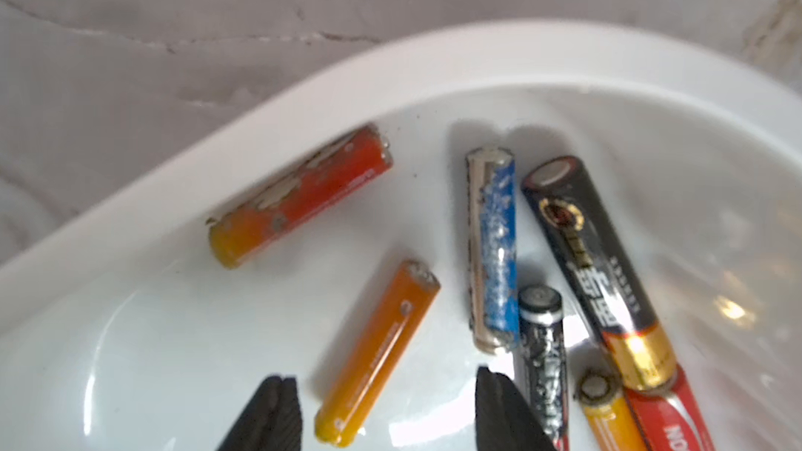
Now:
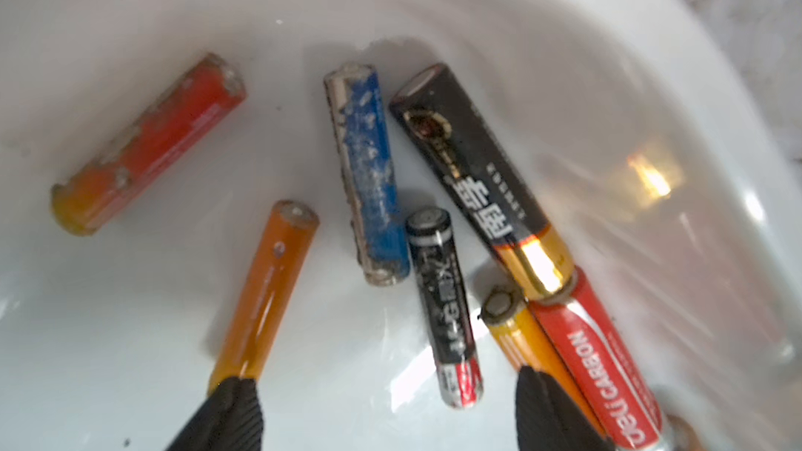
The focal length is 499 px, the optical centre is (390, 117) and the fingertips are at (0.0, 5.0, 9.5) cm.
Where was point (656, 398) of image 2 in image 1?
out of view
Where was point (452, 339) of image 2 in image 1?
[550, 415]
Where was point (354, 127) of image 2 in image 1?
[490, 206]
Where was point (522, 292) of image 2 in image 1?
[621, 379]
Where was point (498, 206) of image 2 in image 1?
[615, 298]
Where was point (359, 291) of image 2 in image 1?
[463, 352]
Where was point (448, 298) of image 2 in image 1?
[552, 374]
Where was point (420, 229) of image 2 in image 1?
[534, 306]
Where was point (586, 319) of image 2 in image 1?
[684, 416]
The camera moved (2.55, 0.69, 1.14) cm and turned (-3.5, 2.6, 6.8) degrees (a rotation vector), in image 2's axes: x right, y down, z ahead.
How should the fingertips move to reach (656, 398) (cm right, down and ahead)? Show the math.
Match in image 1: out of view, so can't triangulate
Depth by eye ≈ 12.9 cm
Right of the camera ≈ 6.9 cm
Down from the camera ≈ 6.8 cm
Offset = (right, down, depth) - fingertips = (6.9, 6.8, 12.9) - (0.0, 5.0, 9.5) = (6.9, 1.8, 3.4) cm
Would the fingertips close on that exact spot? no
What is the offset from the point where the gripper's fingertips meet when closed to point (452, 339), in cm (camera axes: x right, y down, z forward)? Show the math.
Match in image 1: (550, 415)
Lens distortion: small
Without the rotation = (550, 415) rotated by (3.5, -2.6, -6.8) degrees = (551, 353)
Parallax in x = 551 - 452 = 99 px
Pixels from centre = 551 - 390 = 161 px
Depth = (focal length · move right - pixels from centre · move ahead) / parallax = (499 · 2.55 - 161 · 1.14) / 99 = (1272.45 - 183.54) / 99 = 1088.91 / 99 = 11.0 cm
Right of the camera ≈ 1.4 cm
Down from the camera ≈ 4.6 cm
Offset = (right, down, depth) - fingertips = (1.4, 4.6, 11.0) - (0.0, 5.0, 9.5) = (1.4, -0.4, 1.5) cm
Would the fingertips close on that exact spot? no
